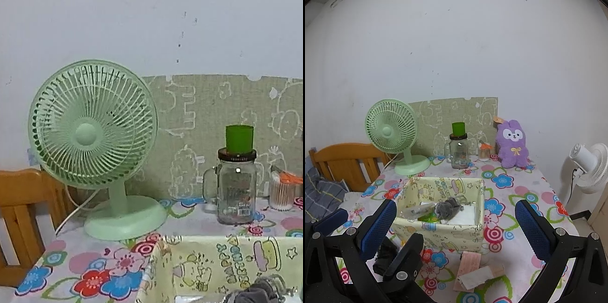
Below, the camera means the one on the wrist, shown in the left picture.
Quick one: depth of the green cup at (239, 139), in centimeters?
53.2
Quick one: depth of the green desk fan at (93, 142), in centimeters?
46.7
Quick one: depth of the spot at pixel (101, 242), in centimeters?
55.2
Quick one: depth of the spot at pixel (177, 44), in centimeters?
63.7
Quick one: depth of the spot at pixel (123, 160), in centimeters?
48.7
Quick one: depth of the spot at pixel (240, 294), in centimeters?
27.6
